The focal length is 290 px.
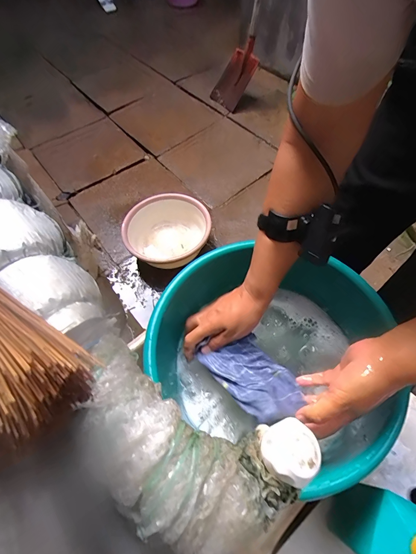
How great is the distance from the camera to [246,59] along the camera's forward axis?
1.783m

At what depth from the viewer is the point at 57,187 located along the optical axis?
4.768 ft

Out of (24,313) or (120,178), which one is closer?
(24,313)

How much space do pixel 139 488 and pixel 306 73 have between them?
382 millimetres

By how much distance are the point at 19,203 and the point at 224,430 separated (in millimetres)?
411

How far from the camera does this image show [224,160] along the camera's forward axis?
5.191ft

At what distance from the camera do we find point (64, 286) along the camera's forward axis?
10.35 inches

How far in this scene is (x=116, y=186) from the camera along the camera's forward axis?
4.873 ft

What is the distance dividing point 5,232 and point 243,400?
0.340 m

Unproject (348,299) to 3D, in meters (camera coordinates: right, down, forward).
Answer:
(0.227, 0.037, 0.473)

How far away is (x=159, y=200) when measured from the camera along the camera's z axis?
126.9 cm

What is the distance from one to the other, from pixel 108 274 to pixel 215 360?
87.1cm

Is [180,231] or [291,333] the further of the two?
[180,231]

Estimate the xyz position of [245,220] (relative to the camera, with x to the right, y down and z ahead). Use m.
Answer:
(0.171, -0.257, 1.337)

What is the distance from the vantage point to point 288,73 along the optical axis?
2001mm

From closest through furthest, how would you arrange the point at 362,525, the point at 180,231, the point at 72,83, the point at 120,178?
the point at 362,525 → the point at 180,231 → the point at 120,178 → the point at 72,83

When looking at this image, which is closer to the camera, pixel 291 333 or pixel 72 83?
pixel 291 333

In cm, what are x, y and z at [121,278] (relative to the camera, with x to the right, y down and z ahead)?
(-34.6, 0.4, 117.5)

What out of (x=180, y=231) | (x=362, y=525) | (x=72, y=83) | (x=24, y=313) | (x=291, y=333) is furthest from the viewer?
(x=72, y=83)

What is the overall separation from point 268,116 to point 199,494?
1917 millimetres

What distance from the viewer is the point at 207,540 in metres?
0.206

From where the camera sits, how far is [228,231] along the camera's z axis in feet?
4.329

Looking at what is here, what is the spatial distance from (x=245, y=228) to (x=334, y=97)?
1.047 m
